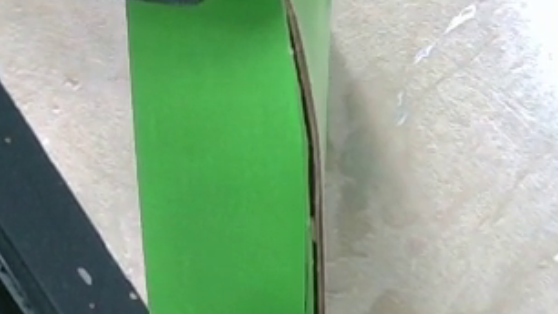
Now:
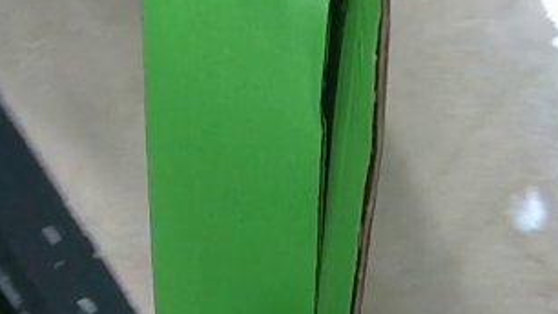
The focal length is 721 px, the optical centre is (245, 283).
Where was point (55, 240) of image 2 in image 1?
[90, 280]
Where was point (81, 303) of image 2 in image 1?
out of view
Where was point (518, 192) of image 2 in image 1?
out of view
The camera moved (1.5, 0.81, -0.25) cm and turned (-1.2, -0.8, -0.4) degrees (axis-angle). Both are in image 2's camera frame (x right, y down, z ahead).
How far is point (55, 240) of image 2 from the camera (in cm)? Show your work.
In image 1: (90, 280)
Lens distortion: small
Without the rotation = (90, 280) rotated by (1.2, 0.8, 0.4) degrees = (101, 264)
Disparity in x = 101 - 55 = 46 px
Pixels from centre = 101 - 245 = -144 px
Depth = (focal length * move right - pixels from centre * move ahead) / disparity = (721 * 1.5 - (-144) * (-0.25)) / 46 = (1081.5 - 36) / 46 = 1045.5 / 46 = 22.7 cm
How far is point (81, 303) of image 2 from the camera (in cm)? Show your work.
In image 1: out of view, so can't triangulate
Estimated depth: about 23.5 cm
